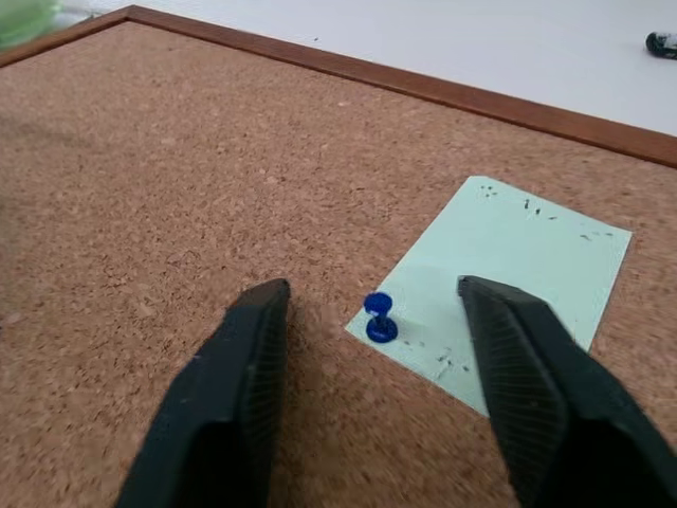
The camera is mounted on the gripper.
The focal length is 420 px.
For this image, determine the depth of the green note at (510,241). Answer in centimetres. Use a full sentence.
In this image, the depth of the green note at (510,241) is roughly 12.1 cm.
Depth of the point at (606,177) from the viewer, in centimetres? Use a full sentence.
The point at (606,177) appears at a camera distance of 14.0 cm.
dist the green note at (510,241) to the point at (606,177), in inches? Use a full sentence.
The Euclidean distance from the green note at (510,241) to the point at (606,177) measures 2.0 in.
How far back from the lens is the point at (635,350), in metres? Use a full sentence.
In this image, the depth of the point at (635,350) is roughly 0.096 m.
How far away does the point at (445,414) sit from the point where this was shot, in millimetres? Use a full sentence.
The range from the camera to the point at (445,414) is 88 mm.
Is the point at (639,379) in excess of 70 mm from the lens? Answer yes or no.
Yes
